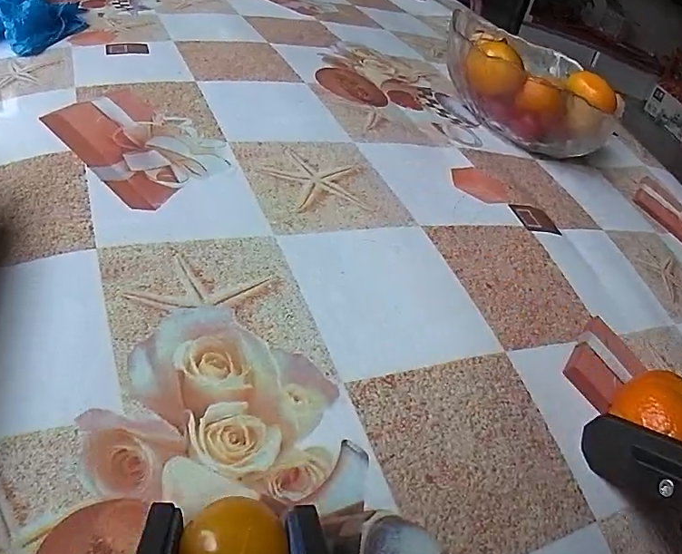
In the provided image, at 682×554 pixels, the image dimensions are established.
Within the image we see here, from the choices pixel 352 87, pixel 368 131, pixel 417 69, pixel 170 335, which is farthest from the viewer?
pixel 417 69

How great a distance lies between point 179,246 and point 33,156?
85mm

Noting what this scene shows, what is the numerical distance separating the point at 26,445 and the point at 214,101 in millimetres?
200

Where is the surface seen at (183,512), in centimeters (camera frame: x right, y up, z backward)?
(-3.6, -5.5, -11.9)

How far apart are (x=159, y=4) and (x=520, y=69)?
267 mm

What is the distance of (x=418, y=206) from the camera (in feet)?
0.791

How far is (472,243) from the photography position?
0.762 ft

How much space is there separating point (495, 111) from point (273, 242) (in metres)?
0.189

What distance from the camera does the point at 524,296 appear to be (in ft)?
0.714

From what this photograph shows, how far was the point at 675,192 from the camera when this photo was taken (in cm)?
36.3

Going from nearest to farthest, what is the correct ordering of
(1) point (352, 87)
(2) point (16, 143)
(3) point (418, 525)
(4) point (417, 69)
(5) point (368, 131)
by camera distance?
(3) point (418, 525) → (2) point (16, 143) → (5) point (368, 131) → (1) point (352, 87) → (4) point (417, 69)

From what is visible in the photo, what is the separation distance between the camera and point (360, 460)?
0.470 feet

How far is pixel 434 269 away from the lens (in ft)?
0.694

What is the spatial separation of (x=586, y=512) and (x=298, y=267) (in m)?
0.124

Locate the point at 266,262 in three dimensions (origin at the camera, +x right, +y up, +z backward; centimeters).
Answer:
(-2.5, 0.5, -18.9)

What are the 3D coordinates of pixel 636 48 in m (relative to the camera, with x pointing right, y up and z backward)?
(1.730, 1.362, -2.718)

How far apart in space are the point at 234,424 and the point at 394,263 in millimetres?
93

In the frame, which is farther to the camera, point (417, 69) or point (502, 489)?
point (417, 69)

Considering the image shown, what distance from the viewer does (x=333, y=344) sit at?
0.170m

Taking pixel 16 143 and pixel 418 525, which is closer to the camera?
pixel 418 525

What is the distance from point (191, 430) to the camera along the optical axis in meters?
0.135

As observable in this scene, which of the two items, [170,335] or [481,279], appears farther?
[481,279]

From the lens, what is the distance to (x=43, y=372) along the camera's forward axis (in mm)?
134
